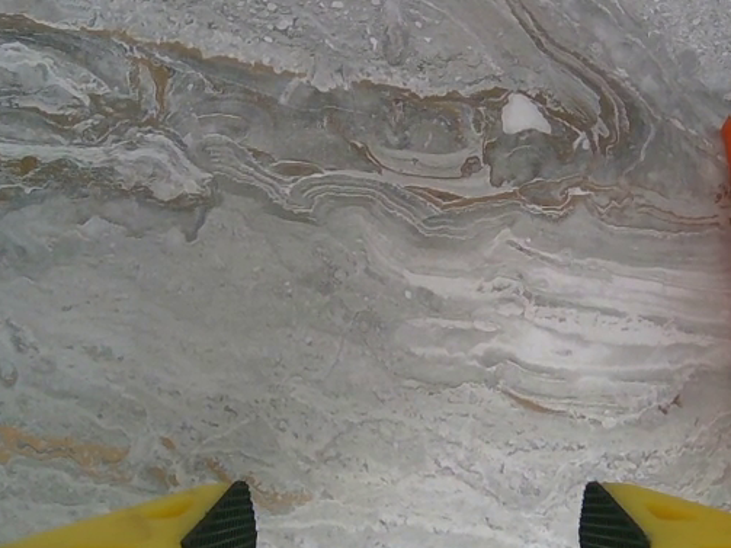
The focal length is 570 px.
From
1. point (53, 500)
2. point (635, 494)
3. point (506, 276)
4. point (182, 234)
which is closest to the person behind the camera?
point (635, 494)

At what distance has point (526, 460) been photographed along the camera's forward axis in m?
0.193

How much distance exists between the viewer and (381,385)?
18.8cm

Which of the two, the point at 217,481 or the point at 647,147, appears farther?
the point at 647,147

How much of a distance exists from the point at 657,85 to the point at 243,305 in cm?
20.3

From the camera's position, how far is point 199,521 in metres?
0.074

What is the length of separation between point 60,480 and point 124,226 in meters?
0.076

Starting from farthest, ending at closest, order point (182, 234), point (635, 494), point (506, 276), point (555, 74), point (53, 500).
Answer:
1. point (555, 74)
2. point (506, 276)
3. point (182, 234)
4. point (53, 500)
5. point (635, 494)

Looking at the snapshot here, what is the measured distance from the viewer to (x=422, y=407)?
0.620 feet

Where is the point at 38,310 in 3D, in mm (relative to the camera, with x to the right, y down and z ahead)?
(-95, 11, 171)

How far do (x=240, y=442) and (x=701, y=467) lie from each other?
173mm

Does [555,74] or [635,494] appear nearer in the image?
[635,494]

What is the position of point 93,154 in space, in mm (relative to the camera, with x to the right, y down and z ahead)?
(-84, -37, 186)

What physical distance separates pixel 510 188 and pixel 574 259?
1.46 inches

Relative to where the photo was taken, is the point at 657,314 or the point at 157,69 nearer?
the point at 157,69

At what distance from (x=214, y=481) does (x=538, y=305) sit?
4.95 inches

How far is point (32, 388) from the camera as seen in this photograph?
0.166 metres

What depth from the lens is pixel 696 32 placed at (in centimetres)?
26.0

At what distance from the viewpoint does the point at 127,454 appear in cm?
16.7

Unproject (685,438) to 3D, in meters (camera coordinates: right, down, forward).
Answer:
(0.124, 0.064, 0.208)

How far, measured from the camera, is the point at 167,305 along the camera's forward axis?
179 mm

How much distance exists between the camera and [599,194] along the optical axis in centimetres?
22.6

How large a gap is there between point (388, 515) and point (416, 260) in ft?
0.280
